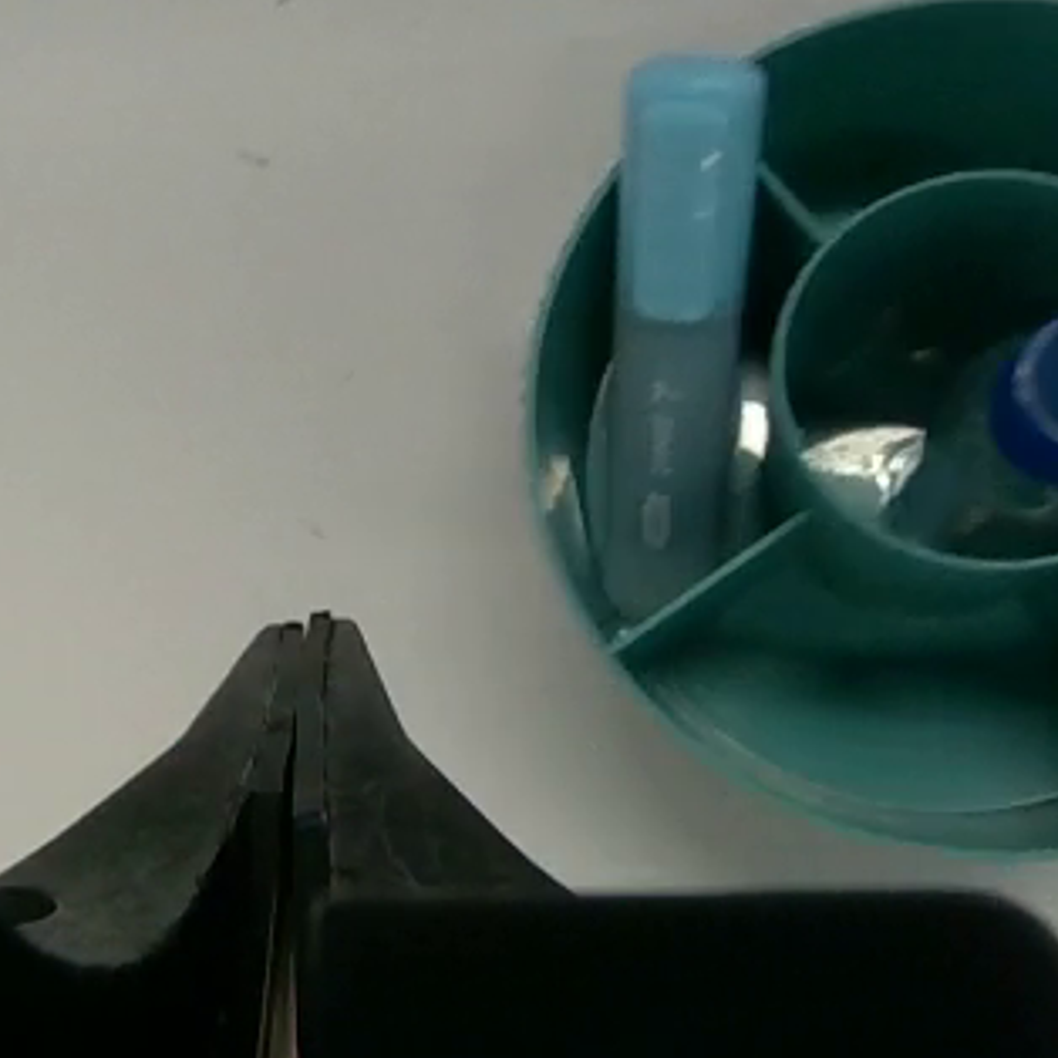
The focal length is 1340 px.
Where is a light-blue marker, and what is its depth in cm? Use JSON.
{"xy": [692, 149], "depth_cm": 22.4}
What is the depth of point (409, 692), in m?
0.331
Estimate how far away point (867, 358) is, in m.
0.228
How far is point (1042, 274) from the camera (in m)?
0.210
